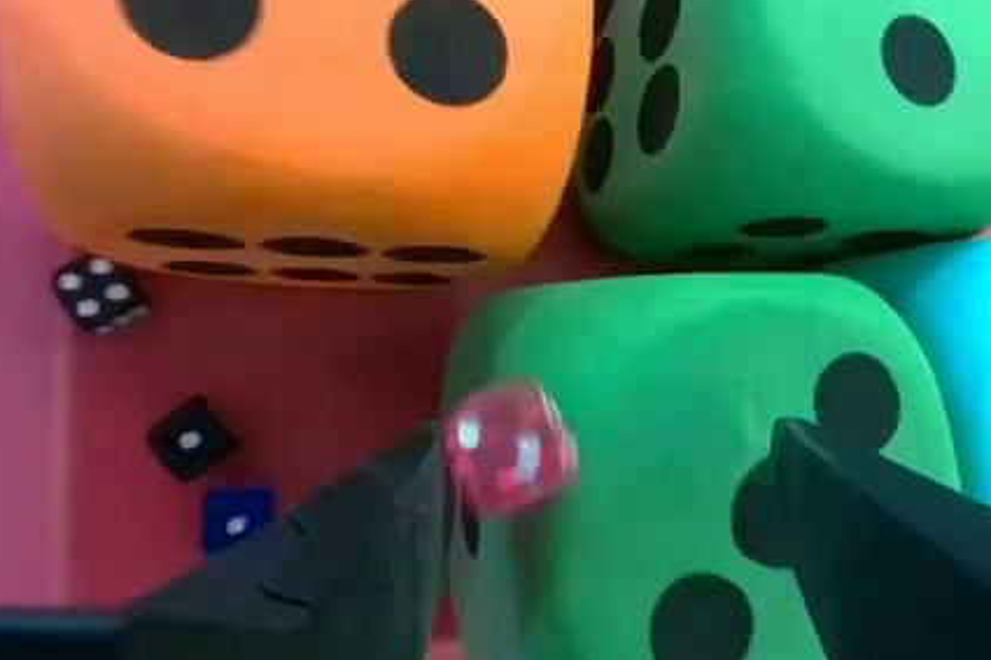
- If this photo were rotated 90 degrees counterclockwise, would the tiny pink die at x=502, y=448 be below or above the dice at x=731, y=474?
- Below
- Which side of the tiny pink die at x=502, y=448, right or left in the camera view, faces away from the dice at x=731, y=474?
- Left
